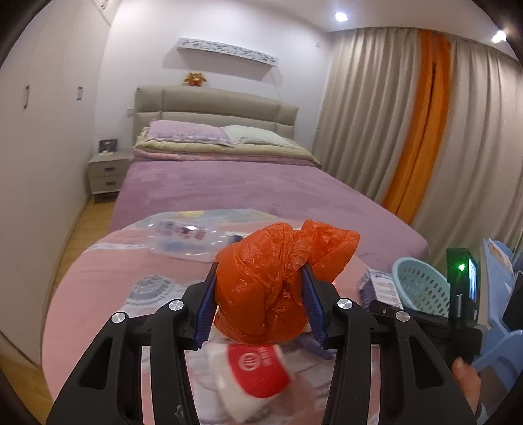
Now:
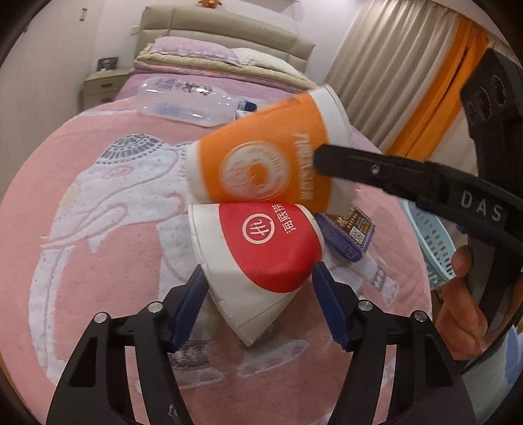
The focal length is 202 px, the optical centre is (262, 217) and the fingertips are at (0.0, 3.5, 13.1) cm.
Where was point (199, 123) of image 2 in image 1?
[200, 259]
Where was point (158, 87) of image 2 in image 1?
[159, 234]
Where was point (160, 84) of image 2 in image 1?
[161, 230]
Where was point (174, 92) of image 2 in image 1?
[174, 237]
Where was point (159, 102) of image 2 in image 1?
[162, 240]
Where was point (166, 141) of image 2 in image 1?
[176, 282]
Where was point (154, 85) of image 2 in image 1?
[156, 232]
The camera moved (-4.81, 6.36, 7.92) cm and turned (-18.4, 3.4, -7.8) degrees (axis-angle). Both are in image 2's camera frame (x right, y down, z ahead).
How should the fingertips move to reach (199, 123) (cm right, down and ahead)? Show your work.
In image 1: (200, 259)
Lens distortion: too large to triangulate
Depth by eye ≈ 20.3 cm
Right of the camera ≈ -7.1 cm
Down from the camera ≈ -10.6 cm
Offset = (right, down, depth) - fingertips = (-7.1, -10.6, 20.3) - (0.0, 3.5, 13.1) = (-7.1, -14.1, 7.2) cm
Between the fingers? no
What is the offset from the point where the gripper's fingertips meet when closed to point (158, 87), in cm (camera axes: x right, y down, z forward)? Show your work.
In image 1: (159, 234)
Lens distortion: too large to triangulate
Depth by eye ≈ 17.1 cm
Right of the camera ≈ -11.8 cm
Down from the camera ≈ -14.7 cm
Offset = (right, down, depth) - fingertips = (-11.8, -14.7, 17.1) - (0.0, 3.5, 13.1) = (-11.8, -18.2, 4.0) cm
Between the fingers? no
